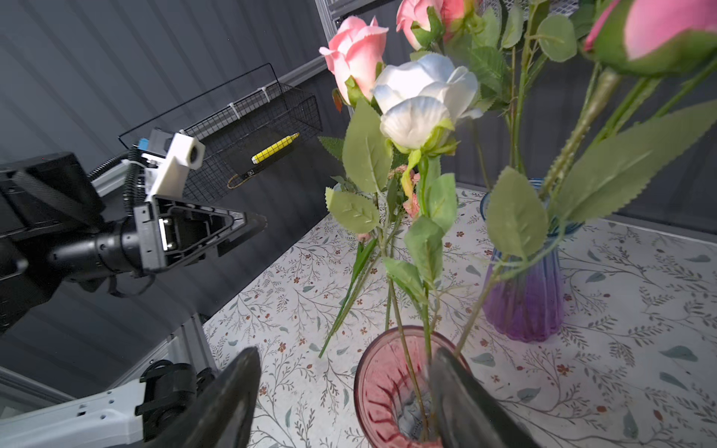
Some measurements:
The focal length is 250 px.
Q1. Which of the blue-to-purple vase or the white-bloomed flower seen at (424, 92) could a straight wire from the camera reach only using the longer length?
[1] the blue-to-purple vase
[2] the white-bloomed flower
A1. [1] the blue-to-purple vase

Q2. Counting pixel rows from the top of the image, which of the blue-to-purple vase or the white-bloomed flower seen at (424, 92) has the higher row index?
[1] the blue-to-purple vase
[2] the white-bloomed flower
A2. [1] the blue-to-purple vase

Q3. If the blue-to-purple vase and the white-bloomed flower seen at (424, 92) swapped places, would the blue-to-purple vase look bigger to the camera afterward?
[1] no
[2] yes
A3. [2] yes

Q4. After a left-right mirror of this image, would the blue-to-purple vase sit in the right or left half?
[1] right
[2] left
A4. [2] left

Q5. To tow the blue-to-purple vase toward the nearer side edge of the picture, do you pull it right?
[1] yes
[2] no
A5. [1] yes

